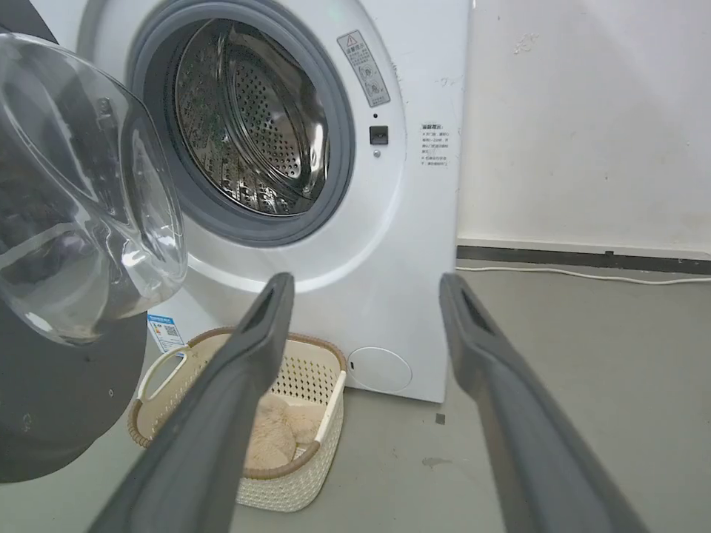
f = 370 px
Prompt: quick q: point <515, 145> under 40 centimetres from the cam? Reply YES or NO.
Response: NO.

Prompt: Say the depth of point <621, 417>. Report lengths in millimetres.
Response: 611 millimetres.

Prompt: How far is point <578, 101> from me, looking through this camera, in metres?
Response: 0.790 metres.

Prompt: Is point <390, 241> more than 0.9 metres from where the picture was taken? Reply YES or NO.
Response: NO.

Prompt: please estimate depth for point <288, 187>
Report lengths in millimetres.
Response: 925 millimetres.

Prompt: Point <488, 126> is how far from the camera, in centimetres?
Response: 86.7 centimetres.

